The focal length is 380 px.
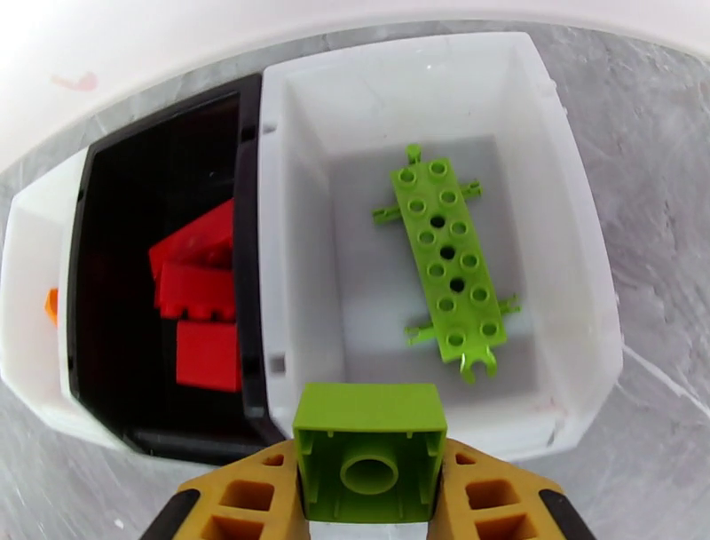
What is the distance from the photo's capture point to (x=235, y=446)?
0.149 m

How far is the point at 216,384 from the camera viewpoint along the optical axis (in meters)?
0.166

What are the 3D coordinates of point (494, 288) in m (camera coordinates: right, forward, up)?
(0.067, 0.182, -0.008)

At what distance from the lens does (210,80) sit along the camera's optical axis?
250mm

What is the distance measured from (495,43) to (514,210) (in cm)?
8.9

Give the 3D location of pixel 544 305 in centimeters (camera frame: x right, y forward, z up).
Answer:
(8.3, 15.6, -1.5)

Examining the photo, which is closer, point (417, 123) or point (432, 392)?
point (432, 392)

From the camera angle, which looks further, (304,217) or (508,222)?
(508,222)

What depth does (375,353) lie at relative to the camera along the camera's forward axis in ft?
0.613

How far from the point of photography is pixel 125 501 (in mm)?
200

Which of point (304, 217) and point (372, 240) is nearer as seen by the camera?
point (304, 217)

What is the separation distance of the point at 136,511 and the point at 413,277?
0.275 meters

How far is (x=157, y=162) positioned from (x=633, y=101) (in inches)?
12.46

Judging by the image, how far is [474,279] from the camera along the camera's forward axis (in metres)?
0.166

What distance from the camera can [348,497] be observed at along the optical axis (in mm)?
83

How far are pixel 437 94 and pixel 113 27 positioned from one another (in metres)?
0.293

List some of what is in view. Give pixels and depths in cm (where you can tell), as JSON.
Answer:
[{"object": "long green plate", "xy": [446, 266], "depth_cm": 17.0}, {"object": "small green lego", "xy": [370, 457]}, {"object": "black bin", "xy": [160, 169], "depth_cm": 18.8}]

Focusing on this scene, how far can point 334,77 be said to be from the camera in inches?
5.74
